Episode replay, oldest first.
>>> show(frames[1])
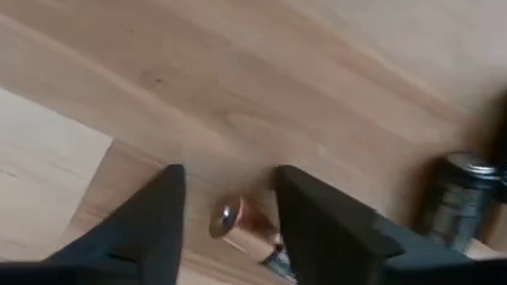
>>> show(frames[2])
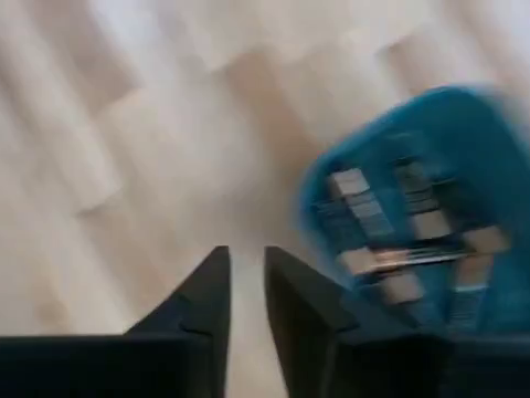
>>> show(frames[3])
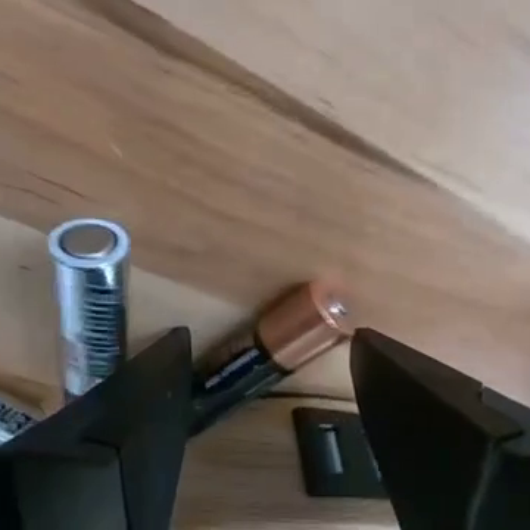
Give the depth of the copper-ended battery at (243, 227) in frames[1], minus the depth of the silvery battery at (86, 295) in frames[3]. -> 2.4 centimetres
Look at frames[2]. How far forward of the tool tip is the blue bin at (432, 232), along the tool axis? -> 9.5 centimetres
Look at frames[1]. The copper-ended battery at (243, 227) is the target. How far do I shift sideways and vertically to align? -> right 0.2 centimetres, then down 1.2 centimetres
